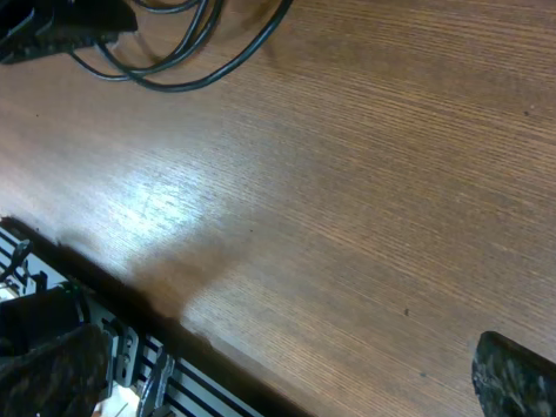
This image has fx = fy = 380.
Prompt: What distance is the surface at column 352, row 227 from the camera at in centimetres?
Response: 26.8 cm.

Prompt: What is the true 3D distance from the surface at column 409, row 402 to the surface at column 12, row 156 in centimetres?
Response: My estimate is 53.4 cm.

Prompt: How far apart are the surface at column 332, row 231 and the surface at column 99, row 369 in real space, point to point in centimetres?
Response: Approximately 20.2 cm.

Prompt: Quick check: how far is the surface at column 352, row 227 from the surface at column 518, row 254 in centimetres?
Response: Best guess: 10.3 cm.

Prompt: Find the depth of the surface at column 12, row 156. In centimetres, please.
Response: Depth: 50.0 cm.

